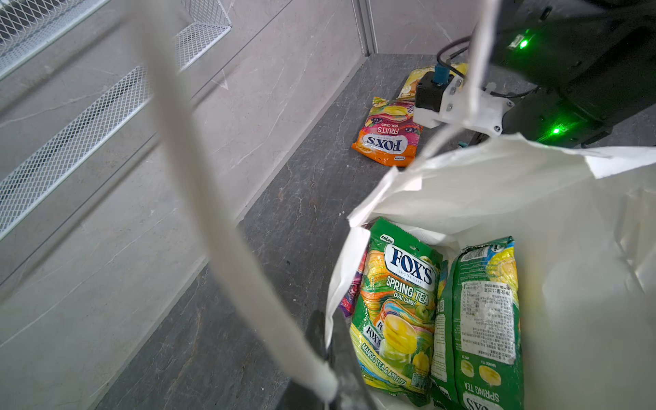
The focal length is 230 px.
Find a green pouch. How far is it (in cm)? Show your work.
Location: (477, 370)
Edges: (435, 326), (519, 323)
Size in the image = √((519 - 435)² + (326 - 323)²) = 84 px
Real size ≈ 6.4 cm
Depth = focal length × real size / size in the image = 230 × 6.4 / 84 = 17.5 cm
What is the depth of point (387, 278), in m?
0.22
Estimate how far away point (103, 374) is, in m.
0.44
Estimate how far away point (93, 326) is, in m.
0.40
